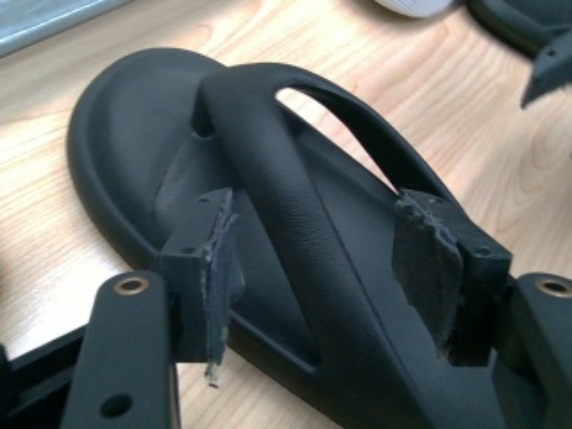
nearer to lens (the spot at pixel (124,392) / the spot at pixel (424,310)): spot at pixel (124,392)
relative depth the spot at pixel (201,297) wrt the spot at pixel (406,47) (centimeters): -22.3
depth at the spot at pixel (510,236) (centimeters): 23.9
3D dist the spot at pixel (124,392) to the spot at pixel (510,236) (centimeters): 24.7
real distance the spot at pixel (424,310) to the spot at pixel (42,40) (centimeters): 23.5
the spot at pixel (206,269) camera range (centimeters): 7.7
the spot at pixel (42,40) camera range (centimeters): 20.8
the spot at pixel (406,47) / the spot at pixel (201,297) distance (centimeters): 28.7
